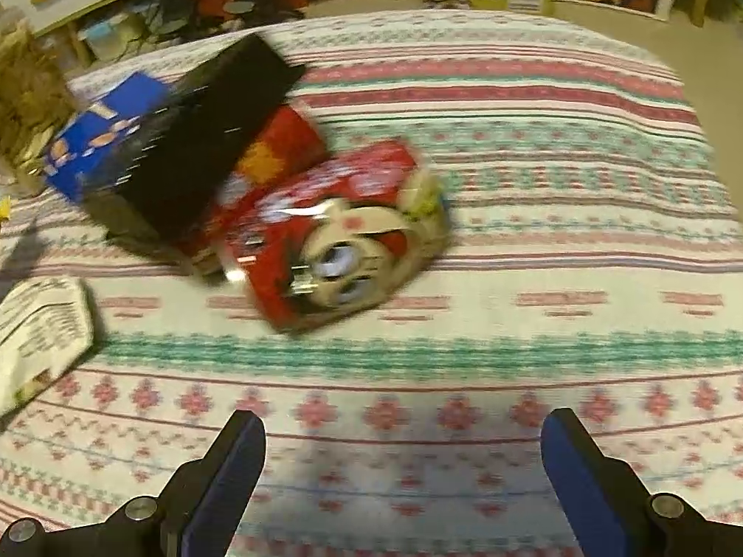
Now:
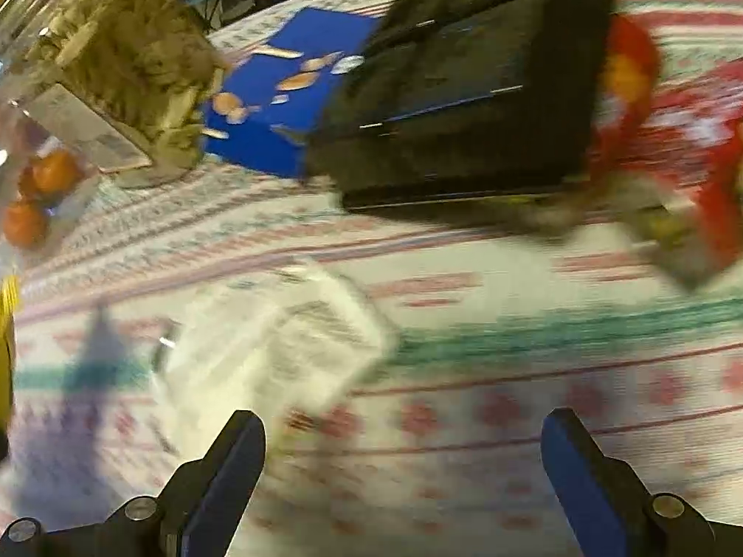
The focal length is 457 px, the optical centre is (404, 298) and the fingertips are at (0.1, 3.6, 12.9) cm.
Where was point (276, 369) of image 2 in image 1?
[32, 342]
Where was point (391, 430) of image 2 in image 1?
[91, 397]
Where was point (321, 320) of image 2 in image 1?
[64, 315]
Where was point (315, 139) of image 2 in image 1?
[86, 190]
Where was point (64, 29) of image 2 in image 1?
out of view
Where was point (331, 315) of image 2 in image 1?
[71, 313]
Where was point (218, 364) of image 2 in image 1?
[8, 334]
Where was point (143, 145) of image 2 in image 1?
[10, 169]
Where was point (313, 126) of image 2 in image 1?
[91, 180]
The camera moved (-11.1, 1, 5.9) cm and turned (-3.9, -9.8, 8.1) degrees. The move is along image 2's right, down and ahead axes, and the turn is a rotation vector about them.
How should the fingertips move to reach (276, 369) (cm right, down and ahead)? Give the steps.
Same point in image 1: (32, 342)
Lens distortion: too large to triangulate
Estimated depth ≈ 14.9 cm
Right of the camera ≈ -4.3 cm
Down from the camera ≈ 2.4 cm
Offset = (right, down, depth) - fingertips = (-4.3, 2.4, 14.9) - (0.1, 3.6, 12.9) = (-4.4, -1.2, 2.0) cm
Would closing now pinch that exact spot? no
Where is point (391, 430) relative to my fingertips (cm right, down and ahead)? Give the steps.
Same point in image 1: (91, 397)
Lens distortion: too large to triangulate
Estimated depth ≈ 15.0 cm
Right of the camera ≈ -0.5 cm
Down from the camera ≈ 4.5 cm
Offset = (right, down, depth) - fingertips = (-0.5, 4.5, 15.0) - (0.1, 3.6, 12.9) = (-0.6, 0.9, 2.1) cm
Would closing now pinch that exact spot? no
